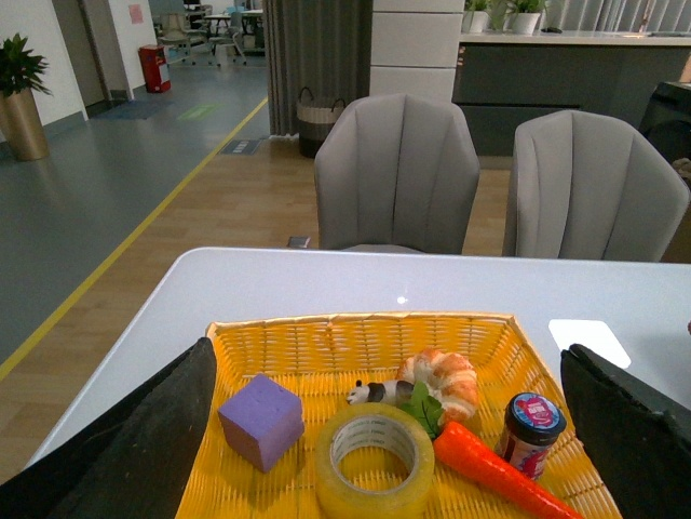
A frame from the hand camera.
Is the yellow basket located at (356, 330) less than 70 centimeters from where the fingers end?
yes
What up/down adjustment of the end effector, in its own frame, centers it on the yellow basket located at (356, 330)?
26.4 centimeters down
